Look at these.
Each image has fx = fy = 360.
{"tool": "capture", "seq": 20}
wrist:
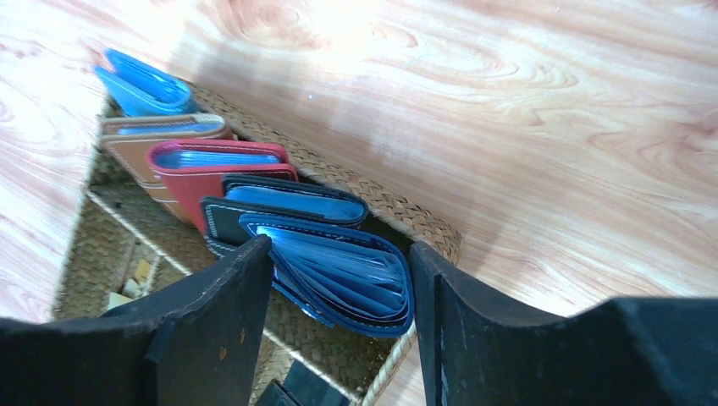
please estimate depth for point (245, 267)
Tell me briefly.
4.4 inches from the camera.
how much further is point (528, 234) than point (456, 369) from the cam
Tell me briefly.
Point (528, 234) is farther by 5.7 inches.
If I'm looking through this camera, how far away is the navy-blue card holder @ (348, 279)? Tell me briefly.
Around 5.5 inches.
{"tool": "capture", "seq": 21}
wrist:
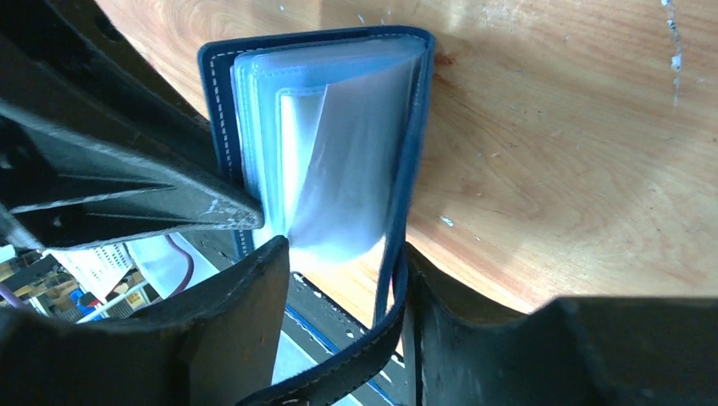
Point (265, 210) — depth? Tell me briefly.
Point (265, 210) sits about 5.5 inches away.
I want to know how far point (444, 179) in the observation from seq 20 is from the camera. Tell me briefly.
Around 9.2 inches.
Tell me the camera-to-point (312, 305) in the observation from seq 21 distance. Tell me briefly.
12.7 inches.
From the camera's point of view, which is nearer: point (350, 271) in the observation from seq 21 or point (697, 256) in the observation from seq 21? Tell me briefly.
Point (697, 256) in the observation from seq 21 is closer.
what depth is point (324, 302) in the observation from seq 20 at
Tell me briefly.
It's about 5.7 inches away.
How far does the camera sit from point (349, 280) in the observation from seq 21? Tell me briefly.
The camera is 10.1 inches from point (349, 280) in the observation from seq 21.
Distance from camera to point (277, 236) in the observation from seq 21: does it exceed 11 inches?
No
